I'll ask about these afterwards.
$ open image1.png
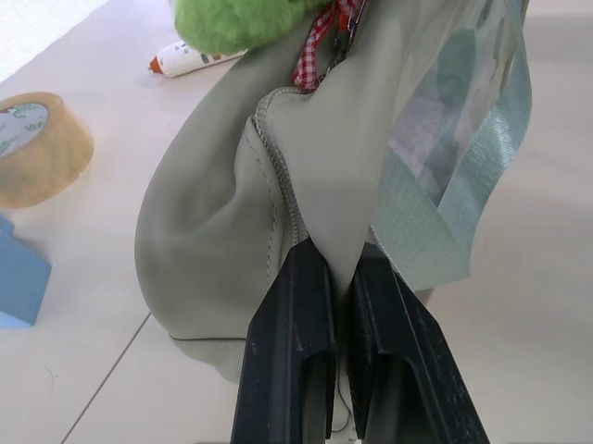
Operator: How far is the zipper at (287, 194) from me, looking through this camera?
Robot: 93 millimetres
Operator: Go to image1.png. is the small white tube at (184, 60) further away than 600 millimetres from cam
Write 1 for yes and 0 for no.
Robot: 0
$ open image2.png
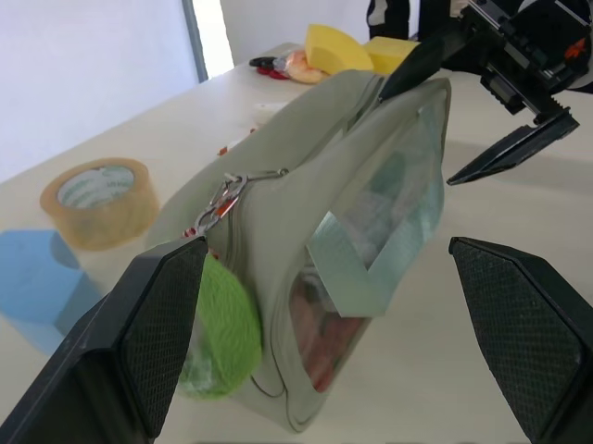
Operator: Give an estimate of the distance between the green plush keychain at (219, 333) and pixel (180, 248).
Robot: 66 millimetres
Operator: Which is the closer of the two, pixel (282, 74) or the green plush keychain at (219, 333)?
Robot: the green plush keychain at (219, 333)
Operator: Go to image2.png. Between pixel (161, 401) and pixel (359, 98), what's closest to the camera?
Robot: pixel (161, 401)
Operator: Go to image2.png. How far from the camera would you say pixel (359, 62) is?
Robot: 593 millimetres
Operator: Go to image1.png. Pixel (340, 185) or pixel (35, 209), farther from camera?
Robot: pixel (35, 209)
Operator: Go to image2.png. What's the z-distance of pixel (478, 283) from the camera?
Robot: 90 millimetres
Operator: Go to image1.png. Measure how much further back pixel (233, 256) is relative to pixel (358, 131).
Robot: 21 millimetres
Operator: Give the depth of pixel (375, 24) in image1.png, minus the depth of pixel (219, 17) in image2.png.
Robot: -730 millimetres
